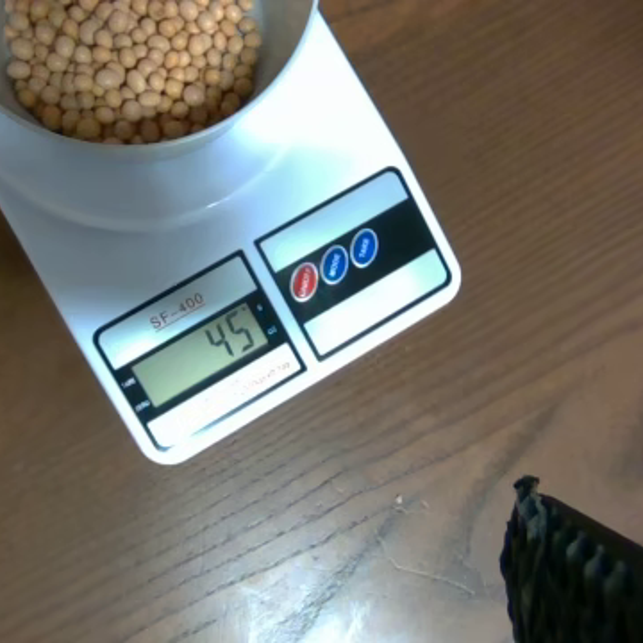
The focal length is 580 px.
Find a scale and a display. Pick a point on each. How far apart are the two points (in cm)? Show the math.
Scale: pixel (240, 259), depth ≈ 23.0 cm
Display: pixel (227, 338), depth ≈ 23.1 cm
Offset in the image plane ≈ 3.1 cm
Depth offset = 23.1 − 23.0 = 0.1 cm
Total distance = √(offset in the image plane² + depth offset²) = √(3.1² + 0.1²) = 3.1 cm
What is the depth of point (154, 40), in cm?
20.1
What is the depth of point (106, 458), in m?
0.241
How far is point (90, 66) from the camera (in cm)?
19.6
